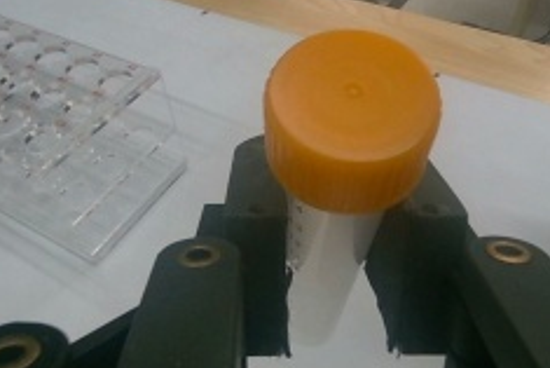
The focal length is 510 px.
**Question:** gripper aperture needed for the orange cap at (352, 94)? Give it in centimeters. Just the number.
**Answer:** 2.0

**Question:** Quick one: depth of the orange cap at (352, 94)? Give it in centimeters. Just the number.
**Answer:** 6.0

